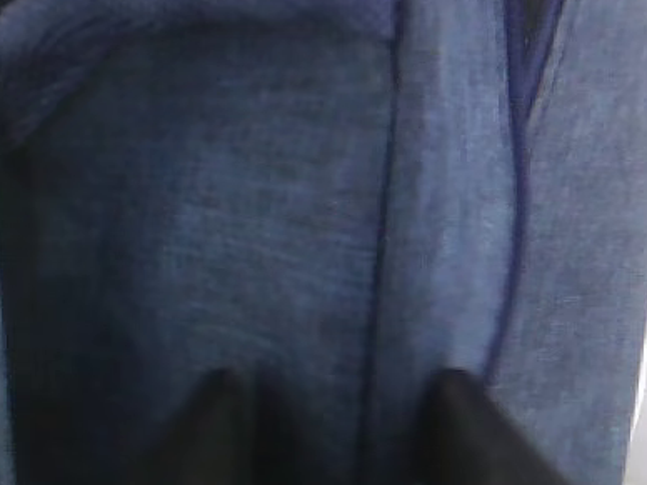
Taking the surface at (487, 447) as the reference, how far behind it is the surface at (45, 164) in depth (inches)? 1.4 inches
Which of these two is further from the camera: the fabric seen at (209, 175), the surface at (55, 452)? the surface at (55, 452)
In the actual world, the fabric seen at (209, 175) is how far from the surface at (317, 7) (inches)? 1.1 inches
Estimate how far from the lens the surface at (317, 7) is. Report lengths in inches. 4.0 inches
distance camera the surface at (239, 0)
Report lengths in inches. 4.2 inches
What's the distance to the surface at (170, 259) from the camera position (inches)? 4.7 inches
